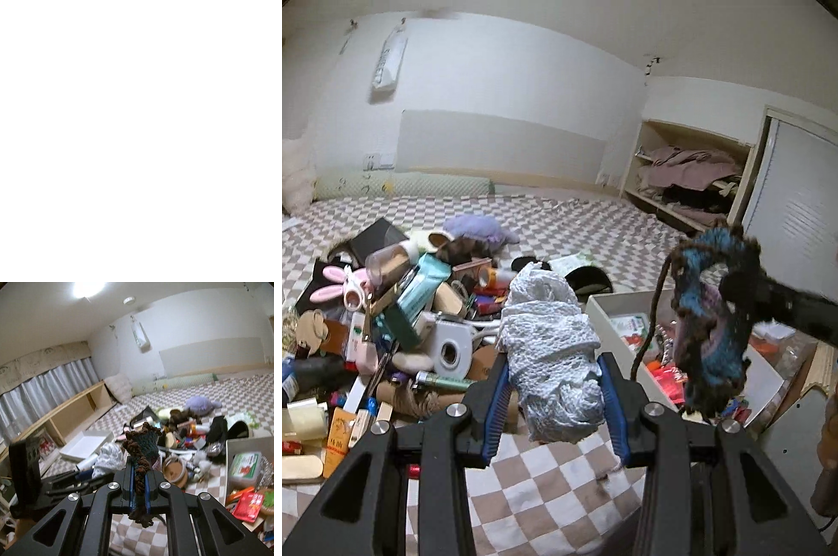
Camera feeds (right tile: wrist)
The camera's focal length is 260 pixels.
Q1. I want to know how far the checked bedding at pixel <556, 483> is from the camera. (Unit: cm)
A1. That's 23.8cm.

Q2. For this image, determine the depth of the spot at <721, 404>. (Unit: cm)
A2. That's 10.8cm.

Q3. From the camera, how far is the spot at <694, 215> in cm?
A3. 128.3cm.

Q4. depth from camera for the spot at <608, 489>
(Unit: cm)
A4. About 24.0cm.

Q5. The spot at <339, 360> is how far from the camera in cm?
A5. It's roughly 25.3cm from the lens.

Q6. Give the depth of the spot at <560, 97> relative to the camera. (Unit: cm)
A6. Roughly 114.7cm from the viewpoint.

